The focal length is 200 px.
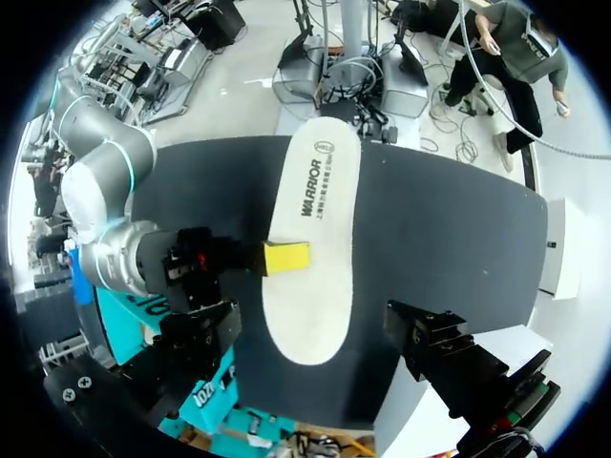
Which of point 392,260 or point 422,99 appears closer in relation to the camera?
point 392,260

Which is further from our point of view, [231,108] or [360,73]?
[231,108]

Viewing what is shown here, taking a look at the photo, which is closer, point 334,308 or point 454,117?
point 334,308

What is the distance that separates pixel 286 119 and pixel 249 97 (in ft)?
1.428

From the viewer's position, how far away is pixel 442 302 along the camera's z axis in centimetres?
30.8

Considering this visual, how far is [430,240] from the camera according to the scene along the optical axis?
1.019 feet

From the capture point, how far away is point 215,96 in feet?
3.842

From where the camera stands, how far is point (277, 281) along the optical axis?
178 mm

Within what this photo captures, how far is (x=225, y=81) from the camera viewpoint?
115.8cm

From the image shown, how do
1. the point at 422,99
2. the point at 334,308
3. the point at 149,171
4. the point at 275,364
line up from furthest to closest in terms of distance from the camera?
the point at 422,99, the point at 275,364, the point at 149,171, the point at 334,308

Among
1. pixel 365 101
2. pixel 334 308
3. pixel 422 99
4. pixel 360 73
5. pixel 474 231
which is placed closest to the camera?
pixel 334 308

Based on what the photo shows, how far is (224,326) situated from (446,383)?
3.65 inches

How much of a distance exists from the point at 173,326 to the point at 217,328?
0.064 feet

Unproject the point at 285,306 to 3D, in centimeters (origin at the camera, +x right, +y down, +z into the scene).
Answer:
(-2.3, 6.7, 17.9)

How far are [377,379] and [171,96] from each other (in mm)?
2261

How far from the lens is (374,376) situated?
0.334 metres

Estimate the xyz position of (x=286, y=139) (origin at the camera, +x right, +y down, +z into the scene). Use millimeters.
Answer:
(-45, -179, 347)

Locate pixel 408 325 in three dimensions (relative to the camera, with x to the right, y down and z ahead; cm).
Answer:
(4.4, 4.1, 7.7)

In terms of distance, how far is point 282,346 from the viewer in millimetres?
180

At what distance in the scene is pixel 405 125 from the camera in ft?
2.946

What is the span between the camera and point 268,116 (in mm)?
1101

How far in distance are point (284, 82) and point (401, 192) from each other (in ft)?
2.859

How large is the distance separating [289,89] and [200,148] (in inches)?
28.52
